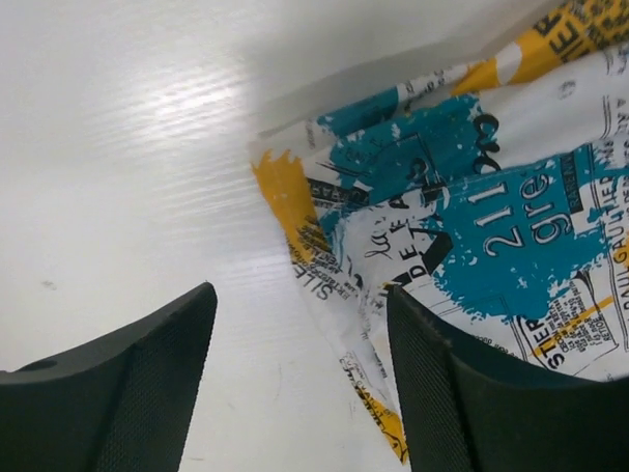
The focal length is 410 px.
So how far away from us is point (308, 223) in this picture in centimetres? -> 21.1 cm.
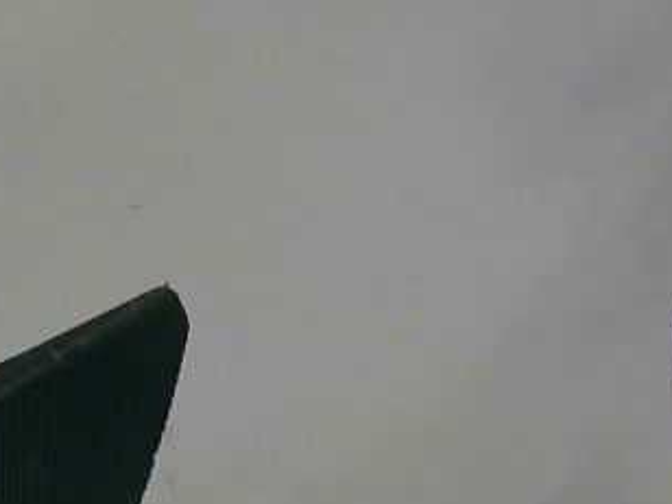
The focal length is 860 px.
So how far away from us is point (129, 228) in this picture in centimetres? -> 42.8 cm.
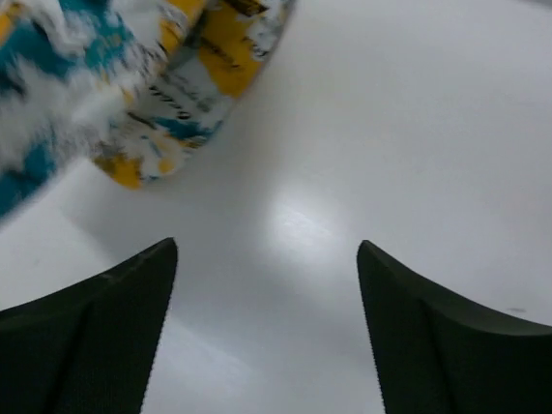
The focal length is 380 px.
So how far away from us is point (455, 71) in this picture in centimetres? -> 39.8 cm.
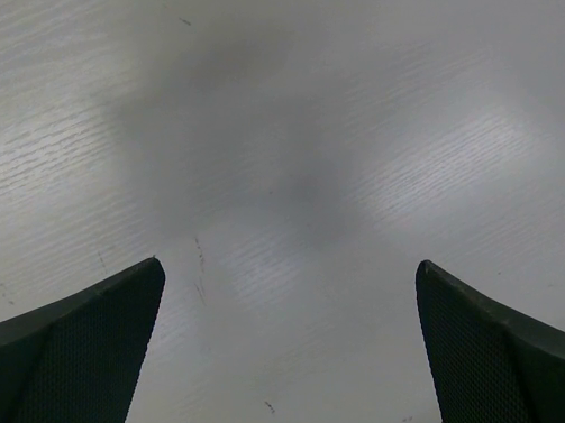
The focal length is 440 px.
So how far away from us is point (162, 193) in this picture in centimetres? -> 25.2 cm.
